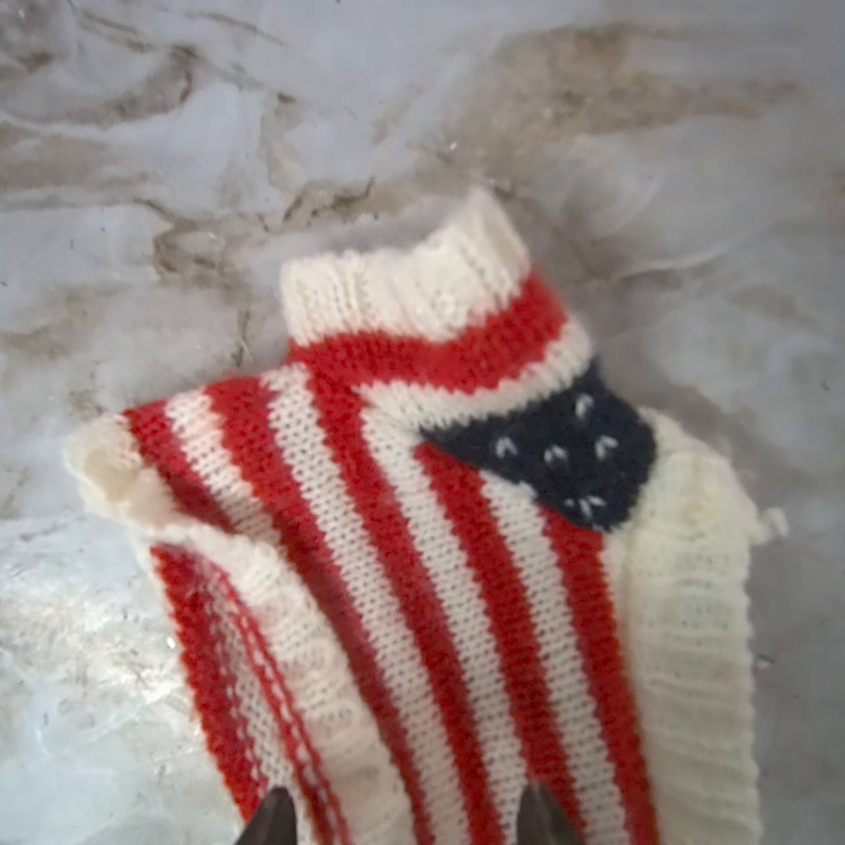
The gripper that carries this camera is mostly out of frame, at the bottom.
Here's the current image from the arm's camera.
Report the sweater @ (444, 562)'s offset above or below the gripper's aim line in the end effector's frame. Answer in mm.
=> Up by 28 millimeters
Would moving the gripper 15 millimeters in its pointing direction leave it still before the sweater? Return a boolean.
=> True
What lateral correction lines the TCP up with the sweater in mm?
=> Right by 8 millimeters
